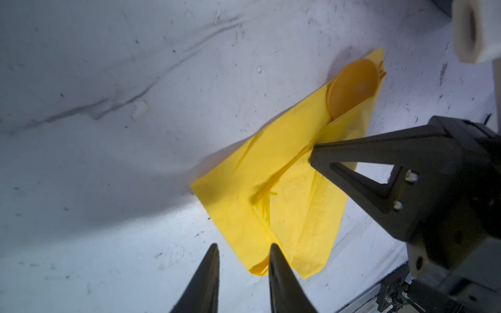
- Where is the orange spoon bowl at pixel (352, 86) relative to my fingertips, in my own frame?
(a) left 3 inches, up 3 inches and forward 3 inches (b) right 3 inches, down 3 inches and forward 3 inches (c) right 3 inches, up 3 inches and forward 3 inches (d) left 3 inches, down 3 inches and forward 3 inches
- c
